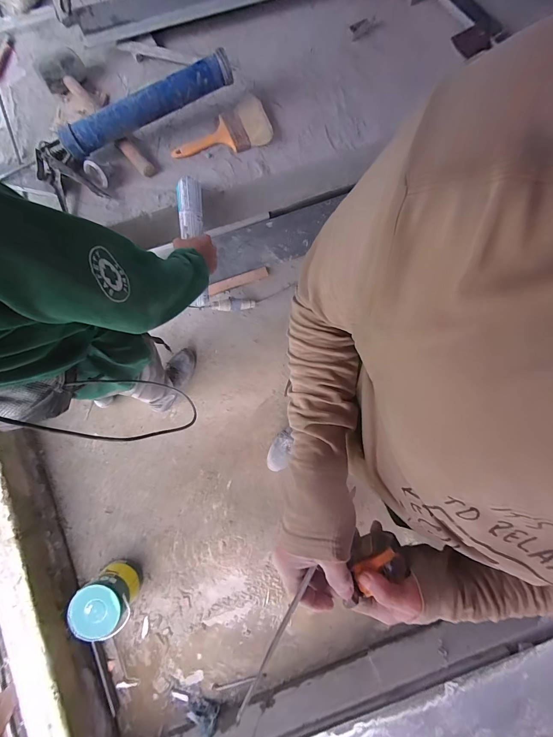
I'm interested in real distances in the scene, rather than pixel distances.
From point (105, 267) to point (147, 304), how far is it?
0.071 metres

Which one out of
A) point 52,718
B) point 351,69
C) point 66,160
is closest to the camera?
point 66,160

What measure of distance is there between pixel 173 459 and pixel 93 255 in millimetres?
1167

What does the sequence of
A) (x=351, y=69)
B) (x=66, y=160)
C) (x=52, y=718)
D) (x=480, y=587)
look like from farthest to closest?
(x=52, y=718) → (x=351, y=69) → (x=66, y=160) → (x=480, y=587)

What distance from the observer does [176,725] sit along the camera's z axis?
1.260m

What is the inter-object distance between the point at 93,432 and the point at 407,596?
1.361m

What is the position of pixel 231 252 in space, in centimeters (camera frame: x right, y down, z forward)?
(-18.7, -48.7, 134.2)

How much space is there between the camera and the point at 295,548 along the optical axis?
1.028 feet

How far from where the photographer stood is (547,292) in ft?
0.428

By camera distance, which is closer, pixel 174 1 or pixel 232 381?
pixel 174 1

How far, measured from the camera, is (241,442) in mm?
1405

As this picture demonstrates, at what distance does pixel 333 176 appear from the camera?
77.5cm

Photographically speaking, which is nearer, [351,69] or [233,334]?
[351,69]

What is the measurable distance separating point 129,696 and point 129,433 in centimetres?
101.7

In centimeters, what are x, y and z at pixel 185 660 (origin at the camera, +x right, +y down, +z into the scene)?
(-36.1, 116.0, 127.2)

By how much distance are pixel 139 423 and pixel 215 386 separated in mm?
361

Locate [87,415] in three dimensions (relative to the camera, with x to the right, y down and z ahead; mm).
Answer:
(-782, 196, 1325)

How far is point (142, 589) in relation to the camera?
129.5 centimetres

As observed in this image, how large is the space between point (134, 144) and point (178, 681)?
1836 millimetres

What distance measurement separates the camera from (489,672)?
105.5 centimetres

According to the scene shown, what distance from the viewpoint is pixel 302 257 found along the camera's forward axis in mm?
1444

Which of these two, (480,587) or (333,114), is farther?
(333,114)

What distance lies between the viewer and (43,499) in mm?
1272
